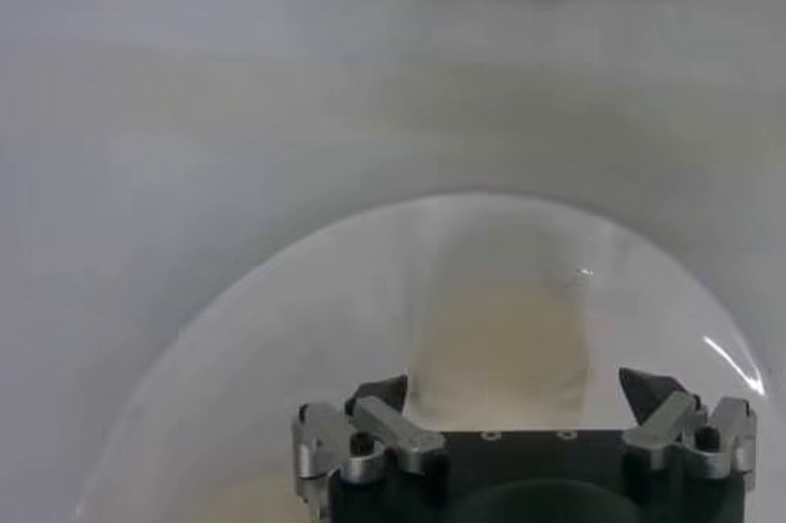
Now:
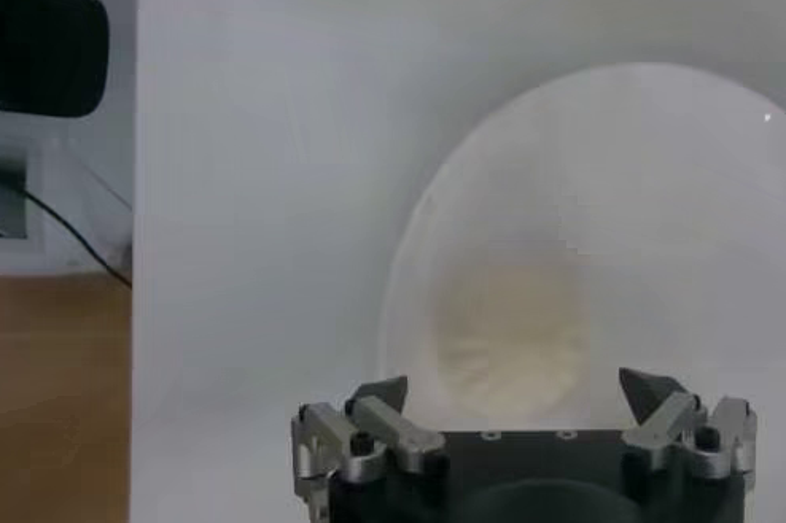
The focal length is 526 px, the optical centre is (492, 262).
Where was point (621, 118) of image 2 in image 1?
[433, 260]
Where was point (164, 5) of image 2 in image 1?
out of view
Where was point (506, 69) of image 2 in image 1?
[286, 196]
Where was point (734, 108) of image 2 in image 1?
[584, 240]
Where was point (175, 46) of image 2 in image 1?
out of view
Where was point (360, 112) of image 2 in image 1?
[74, 265]
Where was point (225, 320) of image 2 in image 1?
out of view
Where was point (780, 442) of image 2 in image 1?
out of view
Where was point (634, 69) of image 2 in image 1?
[444, 199]
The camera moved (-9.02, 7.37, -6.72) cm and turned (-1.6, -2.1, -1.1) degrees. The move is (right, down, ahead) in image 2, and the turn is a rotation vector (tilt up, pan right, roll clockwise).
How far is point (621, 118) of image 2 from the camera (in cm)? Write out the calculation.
Match in image 1: (433, 260)
Lens distortion: small
Without the rotation = (433, 260) rotated by (1.6, 2.1, 1.1) degrees = (453, 244)
Shift in x = 453 - 621 = -168 px
Pixels from centre = 453 - 492 = -39 px
Depth = (focal length * move right - pixels from centre * move ahead) / shift = (526 * (-9.02) - (-39) * (-6.72)) / (-168) = (-4744.52 - 262.08) / (-168) = -5006.6 / (-168) = 29.8 cm
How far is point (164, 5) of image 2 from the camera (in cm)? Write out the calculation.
Match in image 1: out of view, so can't triangulate
Depth by eye ≈ 26.7 cm
